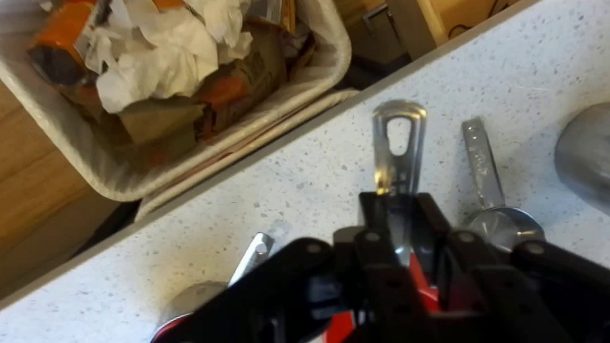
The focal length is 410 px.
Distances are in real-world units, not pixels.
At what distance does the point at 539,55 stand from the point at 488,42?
0.138 ft

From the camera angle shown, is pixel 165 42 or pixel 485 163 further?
pixel 165 42

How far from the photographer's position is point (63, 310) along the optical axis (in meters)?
0.344

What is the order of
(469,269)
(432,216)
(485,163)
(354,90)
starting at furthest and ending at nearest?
(354,90), (485,163), (432,216), (469,269)

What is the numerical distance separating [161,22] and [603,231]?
1.635ft

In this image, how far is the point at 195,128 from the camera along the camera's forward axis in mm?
554

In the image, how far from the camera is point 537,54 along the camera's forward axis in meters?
0.296

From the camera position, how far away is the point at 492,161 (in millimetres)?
314

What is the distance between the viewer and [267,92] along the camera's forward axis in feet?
2.021

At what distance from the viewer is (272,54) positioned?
22.81 inches

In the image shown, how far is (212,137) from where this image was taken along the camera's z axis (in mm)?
586

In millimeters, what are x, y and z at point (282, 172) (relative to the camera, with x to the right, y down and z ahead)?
(-17, 1, 316)

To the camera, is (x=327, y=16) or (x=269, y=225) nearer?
(x=269, y=225)

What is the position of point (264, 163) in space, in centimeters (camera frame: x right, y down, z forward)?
(-3.0, -0.6, 31.2)

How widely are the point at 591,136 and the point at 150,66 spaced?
41.8cm

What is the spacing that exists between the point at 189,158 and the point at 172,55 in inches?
5.23

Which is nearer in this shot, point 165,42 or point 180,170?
point 165,42

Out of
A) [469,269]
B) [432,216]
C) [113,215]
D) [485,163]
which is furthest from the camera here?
[113,215]

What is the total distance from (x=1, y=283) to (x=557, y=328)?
1647mm

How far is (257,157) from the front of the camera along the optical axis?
0.317 metres

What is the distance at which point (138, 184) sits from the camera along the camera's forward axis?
1.787 ft

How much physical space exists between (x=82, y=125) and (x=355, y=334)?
564 mm

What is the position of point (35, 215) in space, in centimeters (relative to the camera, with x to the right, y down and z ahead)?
(-84.3, 13.8, 130.9)
